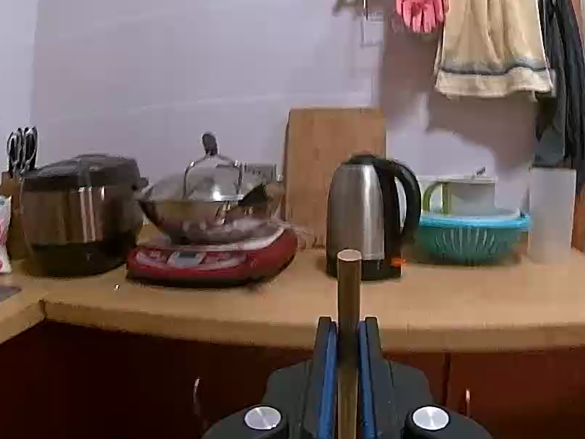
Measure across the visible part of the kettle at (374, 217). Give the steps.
Physical size ≈ 17.6 cm
Edge pixels: (327, 213), (418, 221)
Size in the image = √((418 - 327)² + (221 - 213)²) = 91 px
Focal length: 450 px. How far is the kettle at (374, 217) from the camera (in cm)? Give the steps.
Distance from the camera = focal length · physical size / size in the image = 450 · 17.6 / 91 = 87.0 cm
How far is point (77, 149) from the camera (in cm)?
122.5
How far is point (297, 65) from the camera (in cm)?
114.6
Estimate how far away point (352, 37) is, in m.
1.124
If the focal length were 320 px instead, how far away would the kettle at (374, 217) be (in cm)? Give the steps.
Distance from the camera = focal length · physical size / size in the image = 320 · 17.6 / 91 = 61.9 cm
